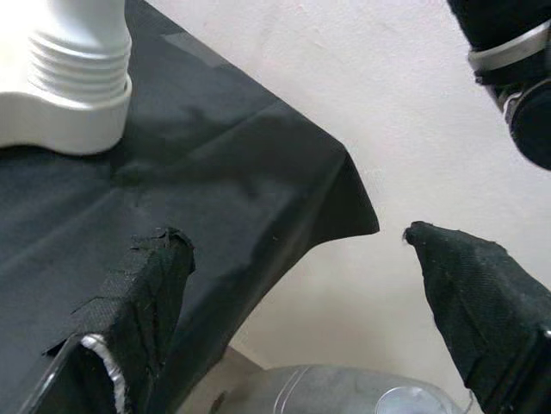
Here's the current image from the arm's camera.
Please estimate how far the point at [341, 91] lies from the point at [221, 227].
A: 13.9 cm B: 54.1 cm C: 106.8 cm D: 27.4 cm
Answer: D
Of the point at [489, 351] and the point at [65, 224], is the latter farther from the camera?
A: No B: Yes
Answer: B
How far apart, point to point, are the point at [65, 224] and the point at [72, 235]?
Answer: 0.9 cm
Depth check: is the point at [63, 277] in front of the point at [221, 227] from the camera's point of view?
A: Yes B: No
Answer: A
